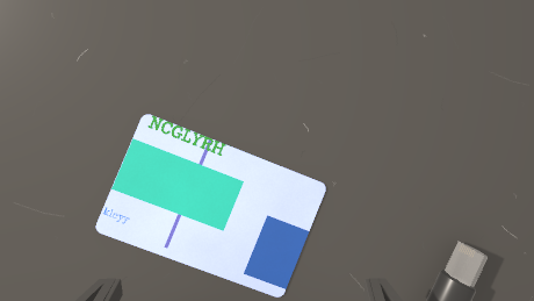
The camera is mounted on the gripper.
so is the card left of the tool tip or what
Return a boolean.

true

Is the plug within a radius of 7.3 centimetres around the gripper fingertips? Return a boolean.

false

my fingertips and the spot at pixel column 250, row 241: how far apart in cm? Round it. Say it as you would aloud.

nine centimetres

Measured only along the gripper's pointing direction, how far away from the fingertips is the card in cm? Round it. Say it as you would aloud.

eight centimetres

